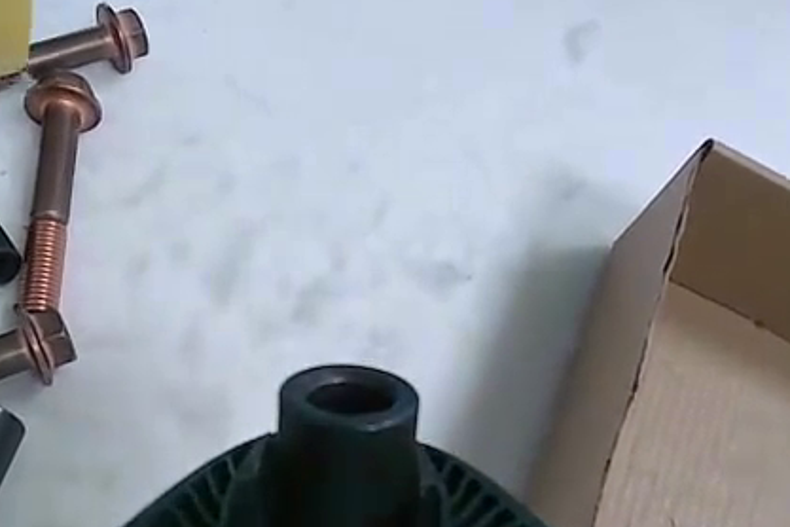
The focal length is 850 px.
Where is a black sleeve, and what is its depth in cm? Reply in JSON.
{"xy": [345, 514], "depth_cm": 11.6}
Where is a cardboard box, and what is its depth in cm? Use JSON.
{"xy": [777, 448], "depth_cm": 25.2}
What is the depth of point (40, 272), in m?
0.215
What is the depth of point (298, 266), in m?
0.245
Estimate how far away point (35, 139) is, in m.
0.244
